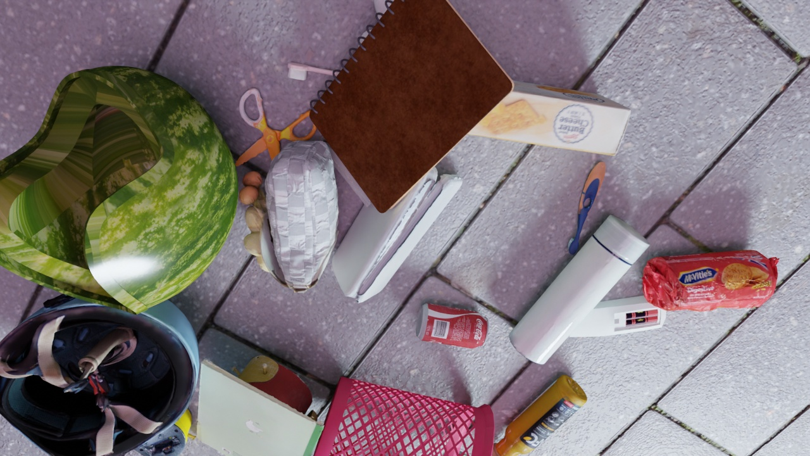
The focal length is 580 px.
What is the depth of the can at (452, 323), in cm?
83.6
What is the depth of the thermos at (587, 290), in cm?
81.2
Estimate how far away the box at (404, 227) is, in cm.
76.0
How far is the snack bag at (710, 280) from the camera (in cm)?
80.8
